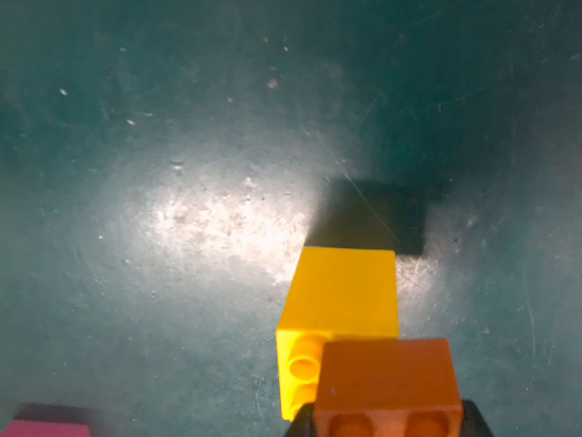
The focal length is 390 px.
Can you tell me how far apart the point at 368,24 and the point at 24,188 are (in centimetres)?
12.2

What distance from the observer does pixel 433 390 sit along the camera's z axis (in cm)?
7.9

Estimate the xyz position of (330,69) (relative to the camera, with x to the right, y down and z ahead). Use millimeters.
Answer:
(12, -40, 111)

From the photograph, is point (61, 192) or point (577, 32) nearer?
point (577, 32)

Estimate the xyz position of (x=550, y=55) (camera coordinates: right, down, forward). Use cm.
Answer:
(7.3, -4.3, 9.6)

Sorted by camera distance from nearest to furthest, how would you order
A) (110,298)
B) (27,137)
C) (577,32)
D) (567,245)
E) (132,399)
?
(577,32) → (567,245) → (27,137) → (110,298) → (132,399)

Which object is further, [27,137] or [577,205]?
[27,137]

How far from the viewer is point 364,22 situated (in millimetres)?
104

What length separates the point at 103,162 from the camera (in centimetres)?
13.9

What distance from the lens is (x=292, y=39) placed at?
11.0cm

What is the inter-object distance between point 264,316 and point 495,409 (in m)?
0.104

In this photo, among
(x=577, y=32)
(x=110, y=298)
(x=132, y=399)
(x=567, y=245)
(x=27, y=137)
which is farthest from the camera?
(x=132, y=399)

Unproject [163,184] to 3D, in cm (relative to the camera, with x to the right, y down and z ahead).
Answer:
(-3.9, -1.1, 13.8)

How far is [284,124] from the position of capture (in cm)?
12.1

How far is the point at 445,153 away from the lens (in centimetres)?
11.4

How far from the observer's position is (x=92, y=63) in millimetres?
126

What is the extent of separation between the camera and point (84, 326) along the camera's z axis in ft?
0.563

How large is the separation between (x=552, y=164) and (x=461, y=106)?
0.035 meters

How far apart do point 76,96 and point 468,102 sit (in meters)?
0.116

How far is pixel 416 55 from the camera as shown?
104 millimetres

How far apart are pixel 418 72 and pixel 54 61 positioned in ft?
0.343

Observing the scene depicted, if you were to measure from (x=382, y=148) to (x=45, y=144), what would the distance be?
0.105 meters
